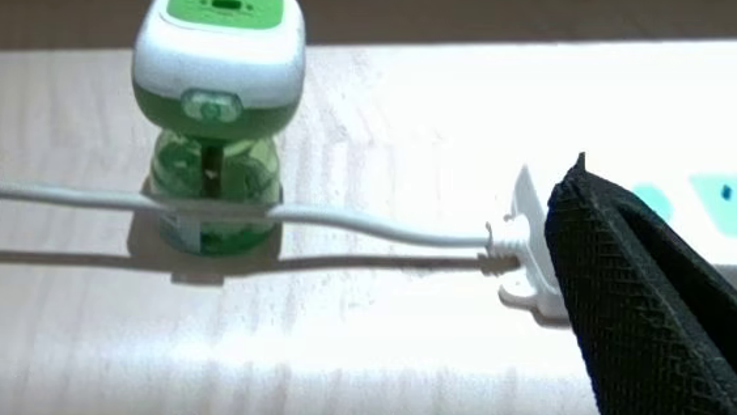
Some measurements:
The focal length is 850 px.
Please report the distance between the lens and point column 279, row 37. (Unit: m)

0.245 meters

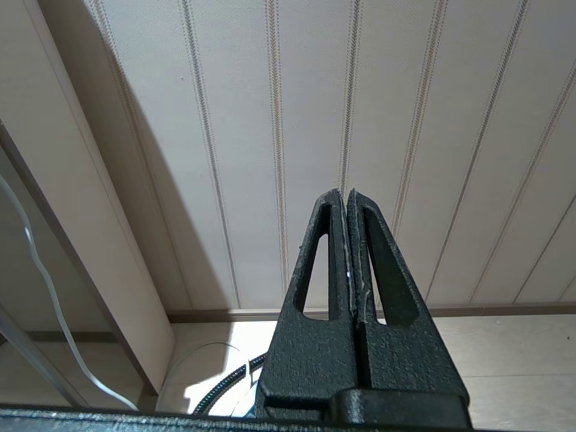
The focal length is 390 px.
Please report the distance between the lens and point column 291, row 115. (Unit: m)

0.622 meters

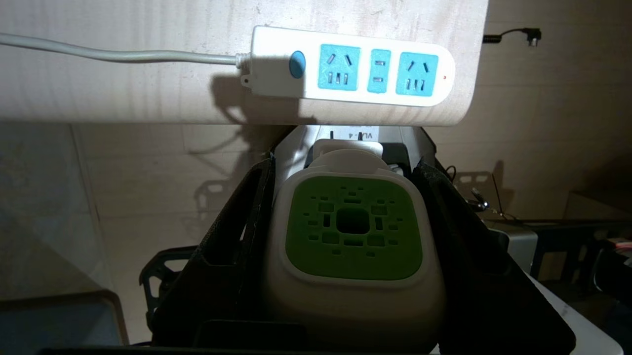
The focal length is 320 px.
Please report the distance between the lens and point column 122, row 117. (Unit: m)

0.282 meters

